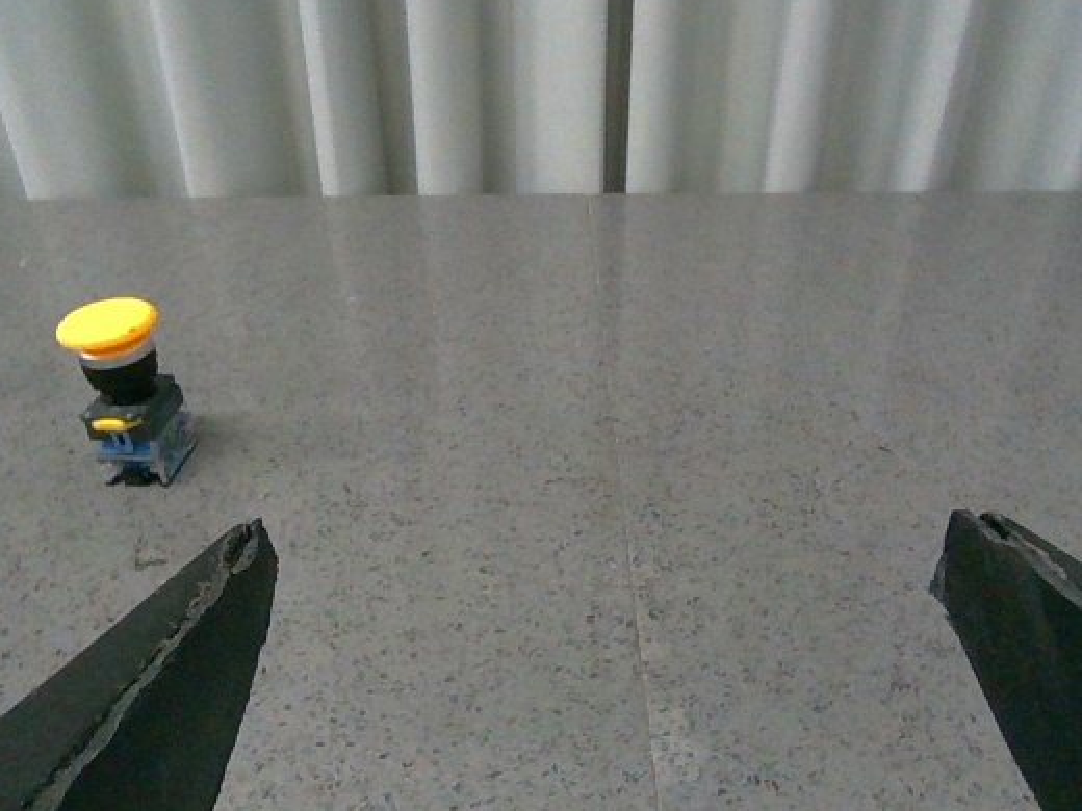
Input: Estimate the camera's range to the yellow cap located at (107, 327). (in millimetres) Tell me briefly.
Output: In this image, the depth of the yellow cap located at (107, 327) is roughly 335 mm.
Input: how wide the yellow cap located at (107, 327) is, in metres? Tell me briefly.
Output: The yellow cap located at (107, 327) measures 0.036 m across.
